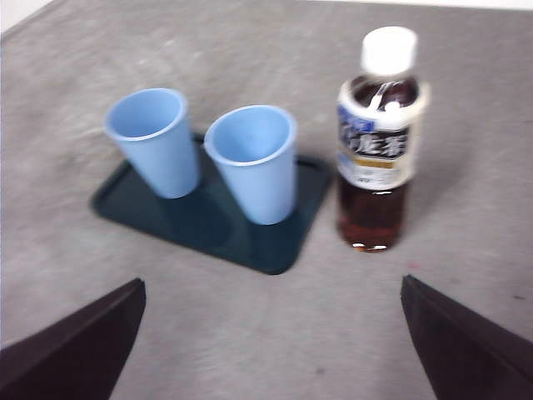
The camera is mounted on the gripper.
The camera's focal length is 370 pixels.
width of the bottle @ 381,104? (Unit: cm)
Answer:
Around 5.8 cm, I'd say.
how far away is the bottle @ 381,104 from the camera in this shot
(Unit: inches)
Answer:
It's about 9.6 in away.
